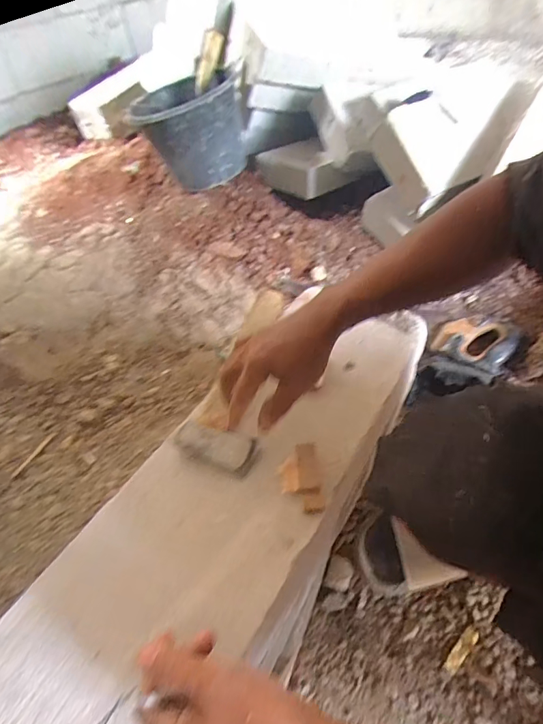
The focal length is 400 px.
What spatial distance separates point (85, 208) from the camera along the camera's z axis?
3.938 feet

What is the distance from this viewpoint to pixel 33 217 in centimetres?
122.6

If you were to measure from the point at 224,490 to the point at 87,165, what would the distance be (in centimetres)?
127.6

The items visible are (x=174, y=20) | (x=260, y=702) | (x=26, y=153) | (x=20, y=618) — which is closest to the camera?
(x=260, y=702)

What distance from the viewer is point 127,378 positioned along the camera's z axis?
83.6 cm

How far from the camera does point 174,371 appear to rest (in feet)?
2.74

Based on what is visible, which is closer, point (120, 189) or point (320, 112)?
point (320, 112)

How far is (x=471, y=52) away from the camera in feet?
6.77

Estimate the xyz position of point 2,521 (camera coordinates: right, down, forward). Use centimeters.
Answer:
(-42.8, 25.3, 63.5)

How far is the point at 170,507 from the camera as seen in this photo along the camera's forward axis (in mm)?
394

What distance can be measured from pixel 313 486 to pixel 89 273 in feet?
2.84

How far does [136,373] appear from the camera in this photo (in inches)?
33.29

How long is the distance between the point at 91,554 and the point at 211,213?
0.82m

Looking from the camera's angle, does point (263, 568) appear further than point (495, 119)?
No

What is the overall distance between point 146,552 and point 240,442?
13.6cm

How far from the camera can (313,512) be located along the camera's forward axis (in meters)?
0.38

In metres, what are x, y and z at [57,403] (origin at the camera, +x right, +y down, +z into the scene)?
(-0.427, 0.082, 0.798)

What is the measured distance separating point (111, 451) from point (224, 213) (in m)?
0.62

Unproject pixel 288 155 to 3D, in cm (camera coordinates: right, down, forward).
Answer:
(4.4, -51.9, 100.6)

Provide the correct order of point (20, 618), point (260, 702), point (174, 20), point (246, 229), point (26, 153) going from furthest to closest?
point (26, 153) → point (174, 20) → point (246, 229) → point (20, 618) → point (260, 702)

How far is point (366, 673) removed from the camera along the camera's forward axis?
1.583ft

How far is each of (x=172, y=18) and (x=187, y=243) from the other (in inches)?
25.98

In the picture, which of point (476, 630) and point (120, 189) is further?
point (120, 189)
